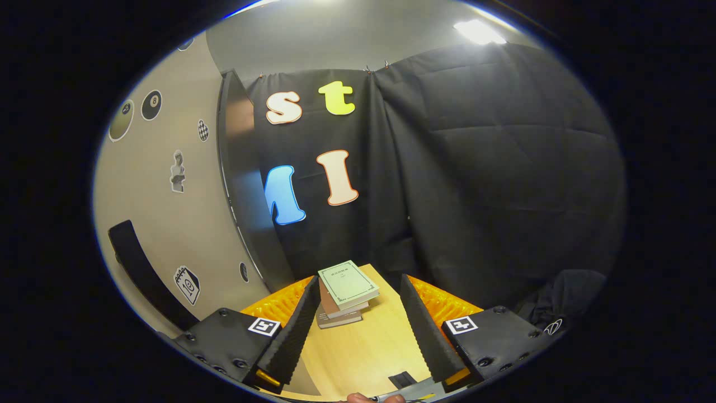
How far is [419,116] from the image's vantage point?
0.491 meters

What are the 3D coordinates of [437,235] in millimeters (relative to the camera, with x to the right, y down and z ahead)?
(264, 116, 552)

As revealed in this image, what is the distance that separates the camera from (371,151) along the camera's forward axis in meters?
0.639

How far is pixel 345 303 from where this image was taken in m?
0.351

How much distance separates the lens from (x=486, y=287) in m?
0.425

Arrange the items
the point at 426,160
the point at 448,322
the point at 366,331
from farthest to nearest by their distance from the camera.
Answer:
1. the point at 426,160
2. the point at 366,331
3. the point at 448,322

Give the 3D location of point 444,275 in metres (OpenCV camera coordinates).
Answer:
(0.307, 0.284, 0.546)

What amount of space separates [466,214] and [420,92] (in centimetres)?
46.3

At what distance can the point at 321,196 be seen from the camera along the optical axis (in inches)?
24.11

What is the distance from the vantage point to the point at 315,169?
0.592 meters

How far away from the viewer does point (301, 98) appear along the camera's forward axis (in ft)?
1.741

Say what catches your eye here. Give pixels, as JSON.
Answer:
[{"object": "books", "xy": [344, 291]}]

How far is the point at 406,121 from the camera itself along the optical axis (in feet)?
1.774

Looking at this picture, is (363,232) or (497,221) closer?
(497,221)

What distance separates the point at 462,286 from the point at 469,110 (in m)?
0.636

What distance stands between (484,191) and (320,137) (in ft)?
1.836

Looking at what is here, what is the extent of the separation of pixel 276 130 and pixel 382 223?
0.551 metres

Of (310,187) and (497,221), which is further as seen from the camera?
(310,187)
